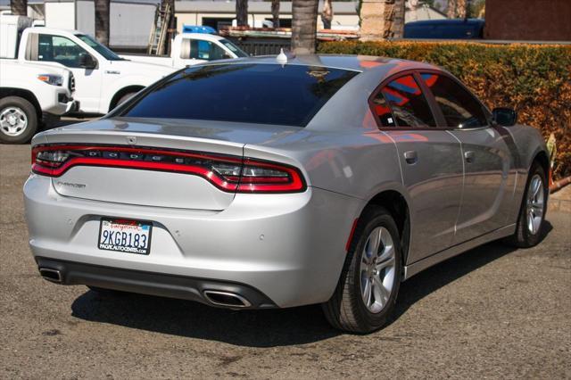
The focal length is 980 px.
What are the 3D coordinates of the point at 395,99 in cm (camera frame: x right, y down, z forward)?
(72, -59, 641)

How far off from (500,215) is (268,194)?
3.13m

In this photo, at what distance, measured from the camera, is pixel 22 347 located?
17.7 ft

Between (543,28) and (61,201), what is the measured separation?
19089mm

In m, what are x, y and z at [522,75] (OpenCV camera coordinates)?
(2.86, -1.38, 11.87)

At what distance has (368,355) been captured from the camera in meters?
5.41

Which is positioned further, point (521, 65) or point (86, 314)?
point (521, 65)

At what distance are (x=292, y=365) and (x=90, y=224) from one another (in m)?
1.32

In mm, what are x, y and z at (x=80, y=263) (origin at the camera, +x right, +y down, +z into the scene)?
(-1110, 399, 5336)

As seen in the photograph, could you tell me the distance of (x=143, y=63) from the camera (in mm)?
18656

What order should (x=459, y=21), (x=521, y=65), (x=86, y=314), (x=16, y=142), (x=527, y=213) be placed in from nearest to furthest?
(x=86, y=314) → (x=527, y=213) → (x=521, y=65) → (x=16, y=142) → (x=459, y=21)

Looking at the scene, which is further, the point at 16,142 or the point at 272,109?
the point at 16,142

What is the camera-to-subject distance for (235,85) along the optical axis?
618 centimetres

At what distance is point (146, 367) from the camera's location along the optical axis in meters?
5.10

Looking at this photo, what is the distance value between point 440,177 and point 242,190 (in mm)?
1872

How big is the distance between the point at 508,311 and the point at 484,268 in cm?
139

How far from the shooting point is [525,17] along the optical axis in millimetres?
22891

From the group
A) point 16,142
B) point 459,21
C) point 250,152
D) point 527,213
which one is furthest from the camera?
point 459,21

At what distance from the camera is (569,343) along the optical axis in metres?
5.73

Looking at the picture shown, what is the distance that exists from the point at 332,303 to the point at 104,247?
131cm

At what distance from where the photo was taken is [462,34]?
2809 cm

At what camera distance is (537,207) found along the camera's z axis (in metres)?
8.62

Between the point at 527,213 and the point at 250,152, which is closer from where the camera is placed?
the point at 250,152
